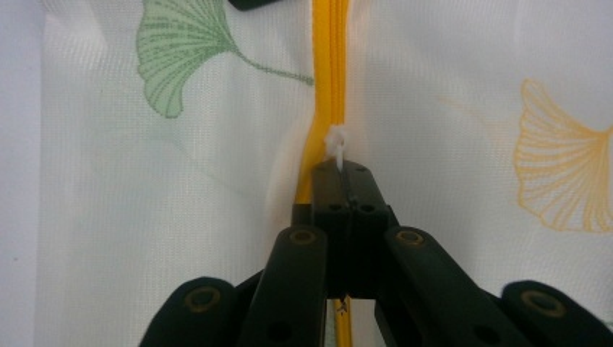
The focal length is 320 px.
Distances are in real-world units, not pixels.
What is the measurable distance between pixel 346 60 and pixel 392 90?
30 mm

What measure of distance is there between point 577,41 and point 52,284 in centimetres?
22.8

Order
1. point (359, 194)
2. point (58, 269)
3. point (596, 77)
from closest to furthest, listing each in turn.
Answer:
point (359, 194) → point (58, 269) → point (596, 77)

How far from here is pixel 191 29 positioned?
120 millimetres

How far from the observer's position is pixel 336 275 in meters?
0.082

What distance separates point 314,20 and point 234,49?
0.035 m

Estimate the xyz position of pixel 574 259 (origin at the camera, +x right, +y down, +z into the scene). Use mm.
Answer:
(122, 39, 142)

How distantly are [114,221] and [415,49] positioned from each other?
13.7 centimetres

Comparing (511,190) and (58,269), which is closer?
(58,269)

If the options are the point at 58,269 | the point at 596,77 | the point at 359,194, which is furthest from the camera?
the point at 596,77

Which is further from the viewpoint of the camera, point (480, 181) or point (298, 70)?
point (480, 181)

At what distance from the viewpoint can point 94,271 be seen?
0.109 meters

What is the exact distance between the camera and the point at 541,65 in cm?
13.7

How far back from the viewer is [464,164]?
0.137m

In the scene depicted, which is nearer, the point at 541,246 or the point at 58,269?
the point at 58,269

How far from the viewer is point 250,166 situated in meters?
0.124

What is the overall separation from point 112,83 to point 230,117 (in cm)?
4.4

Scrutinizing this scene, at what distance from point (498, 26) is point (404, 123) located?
5.8 centimetres

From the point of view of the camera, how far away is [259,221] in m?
0.111

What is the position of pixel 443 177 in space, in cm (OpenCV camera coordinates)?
(6.0, 0.2, 13.7)

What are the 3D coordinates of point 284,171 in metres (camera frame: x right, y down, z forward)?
(-0.008, -0.001, 0.110)

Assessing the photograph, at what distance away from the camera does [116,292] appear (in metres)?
0.110

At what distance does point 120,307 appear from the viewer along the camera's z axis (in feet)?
0.360
